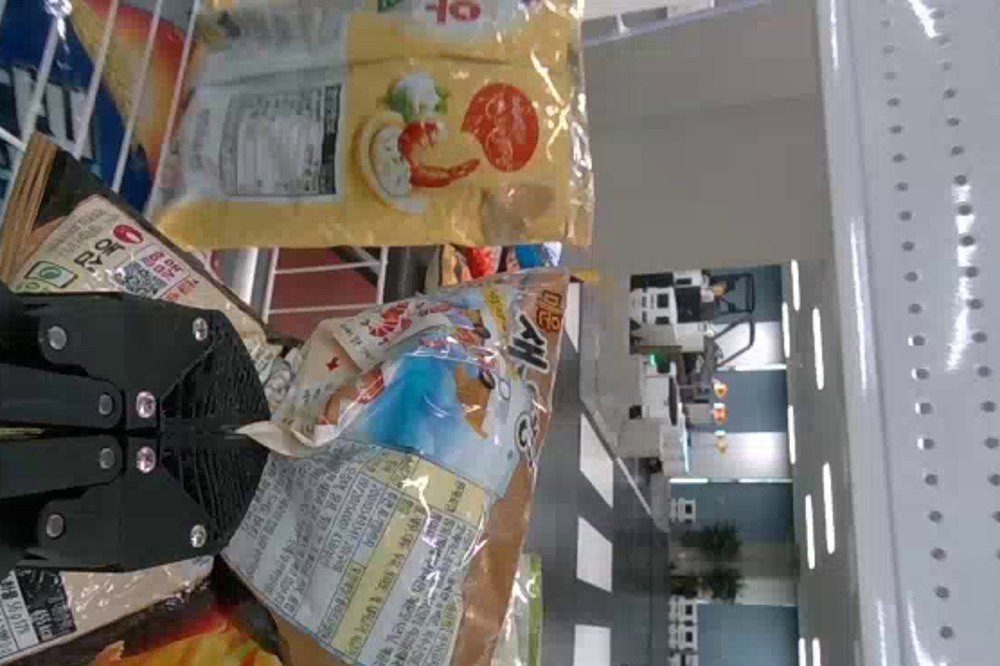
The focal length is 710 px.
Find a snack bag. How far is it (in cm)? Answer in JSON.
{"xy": [416, 125], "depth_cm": 33.6}
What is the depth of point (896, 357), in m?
0.320
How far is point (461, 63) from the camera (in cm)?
33.9
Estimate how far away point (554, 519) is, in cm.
485.6
